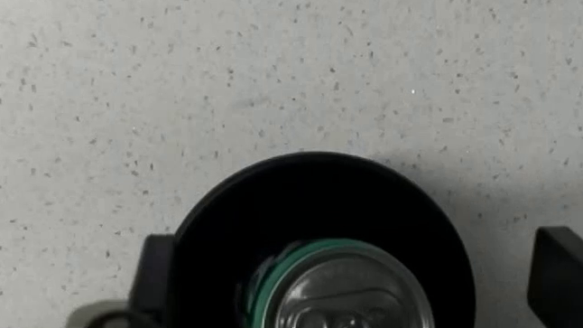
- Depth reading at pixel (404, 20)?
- 304 millimeters
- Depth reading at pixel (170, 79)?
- 295 millimeters
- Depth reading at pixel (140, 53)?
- 292 millimeters
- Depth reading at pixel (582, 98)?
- 317 millimeters
